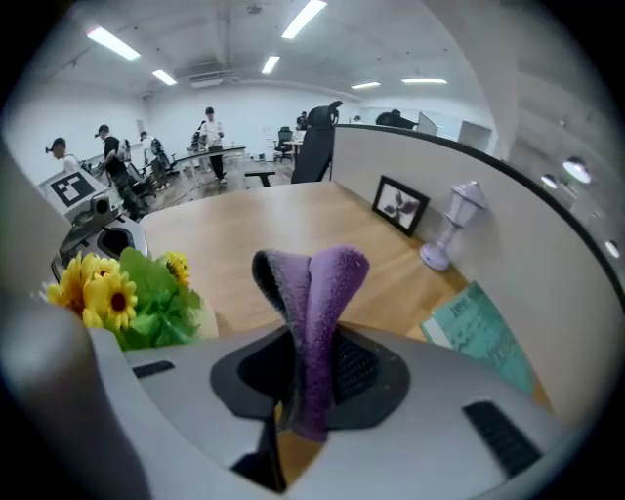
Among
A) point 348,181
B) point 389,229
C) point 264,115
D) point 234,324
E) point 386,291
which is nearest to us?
point 234,324

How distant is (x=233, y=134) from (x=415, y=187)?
549.3 centimetres

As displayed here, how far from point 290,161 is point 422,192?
16.597 ft

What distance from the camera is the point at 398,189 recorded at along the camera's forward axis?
1.115 feet

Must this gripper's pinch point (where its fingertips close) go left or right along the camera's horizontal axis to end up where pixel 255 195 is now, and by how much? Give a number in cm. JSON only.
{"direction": "left", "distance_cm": 18.9}

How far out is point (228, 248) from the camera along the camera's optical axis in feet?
0.894

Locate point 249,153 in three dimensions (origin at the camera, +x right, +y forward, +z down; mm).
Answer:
(-2082, 4151, -3083)

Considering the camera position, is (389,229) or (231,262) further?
(389,229)

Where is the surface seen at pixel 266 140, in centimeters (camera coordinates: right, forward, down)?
(-154.1, 411.4, -354.8)

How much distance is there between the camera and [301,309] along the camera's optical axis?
0.086 m

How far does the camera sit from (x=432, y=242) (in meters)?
0.302

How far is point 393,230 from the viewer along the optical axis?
362 mm

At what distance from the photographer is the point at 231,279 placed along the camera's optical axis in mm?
220

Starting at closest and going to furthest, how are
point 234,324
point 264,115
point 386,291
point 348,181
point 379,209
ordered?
point 234,324, point 386,291, point 379,209, point 348,181, point 264,115

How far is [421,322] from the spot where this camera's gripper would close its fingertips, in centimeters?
19.9

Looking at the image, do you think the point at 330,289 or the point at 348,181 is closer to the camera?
the point at 330,289

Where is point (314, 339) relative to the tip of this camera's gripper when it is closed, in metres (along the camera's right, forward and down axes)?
(0.008, -0.026, 0.003)

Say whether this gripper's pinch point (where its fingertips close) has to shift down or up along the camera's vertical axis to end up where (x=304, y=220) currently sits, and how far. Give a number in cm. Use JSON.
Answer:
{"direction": "up", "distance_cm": 12.1}

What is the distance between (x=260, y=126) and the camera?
3803 millimetres

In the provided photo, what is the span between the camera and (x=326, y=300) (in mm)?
85

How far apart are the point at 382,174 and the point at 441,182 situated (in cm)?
18.3

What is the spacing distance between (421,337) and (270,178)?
11.611 feet

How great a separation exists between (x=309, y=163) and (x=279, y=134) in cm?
429.8

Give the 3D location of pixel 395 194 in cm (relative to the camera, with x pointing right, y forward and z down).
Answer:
(22.2, 35.4, -14.2)

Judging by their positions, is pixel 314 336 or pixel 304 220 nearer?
pixel 314 336

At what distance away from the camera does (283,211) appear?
39.4 cm

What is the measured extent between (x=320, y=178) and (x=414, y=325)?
78.1 centimetres
